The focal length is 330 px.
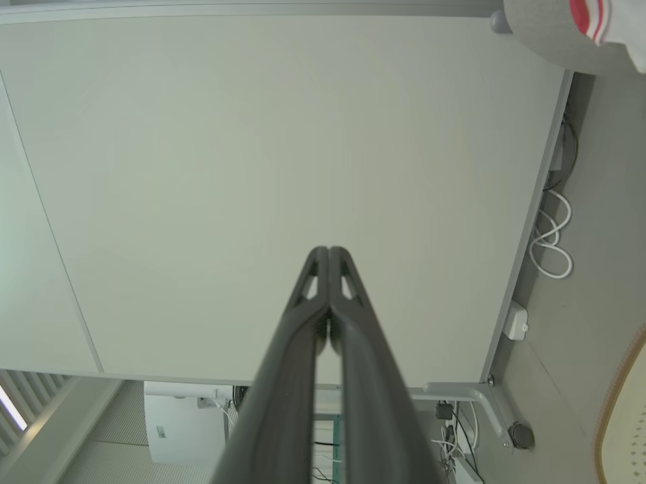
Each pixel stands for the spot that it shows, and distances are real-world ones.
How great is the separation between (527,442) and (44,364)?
142.4cm

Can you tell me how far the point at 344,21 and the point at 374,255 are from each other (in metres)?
0.484

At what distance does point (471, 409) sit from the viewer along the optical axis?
1.211 metres

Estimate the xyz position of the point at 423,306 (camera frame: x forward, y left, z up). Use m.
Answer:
(0.851, -0.262, -0.167)

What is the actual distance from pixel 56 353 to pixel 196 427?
56.6 centimetres

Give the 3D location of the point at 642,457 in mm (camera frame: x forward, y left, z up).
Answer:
(402, -427, -290)

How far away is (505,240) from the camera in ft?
2.484

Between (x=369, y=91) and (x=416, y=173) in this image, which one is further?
(x=416, y=173)

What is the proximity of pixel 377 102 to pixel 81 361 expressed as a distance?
113.5cm

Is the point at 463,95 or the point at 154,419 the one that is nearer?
the point at 463,95

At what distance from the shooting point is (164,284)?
33.82 inches

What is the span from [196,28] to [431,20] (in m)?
0.428

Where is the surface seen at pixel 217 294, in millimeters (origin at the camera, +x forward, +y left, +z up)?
(862, 274, -135)

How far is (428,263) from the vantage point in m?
0.793

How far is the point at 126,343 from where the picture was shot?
3.153ft

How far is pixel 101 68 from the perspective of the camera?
0.633 m

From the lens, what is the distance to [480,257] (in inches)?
30.70

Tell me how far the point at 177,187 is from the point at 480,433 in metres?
1.247

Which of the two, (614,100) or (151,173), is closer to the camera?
(614,100)

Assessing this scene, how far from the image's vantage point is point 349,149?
68.1 centimetres

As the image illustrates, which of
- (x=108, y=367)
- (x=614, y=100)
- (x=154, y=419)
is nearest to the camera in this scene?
(x=614, y=100)

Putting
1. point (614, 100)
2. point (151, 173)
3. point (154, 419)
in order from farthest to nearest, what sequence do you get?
point (154, 419) > point (151, 173) > point (614, 100)

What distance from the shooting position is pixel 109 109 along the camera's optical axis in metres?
0.667
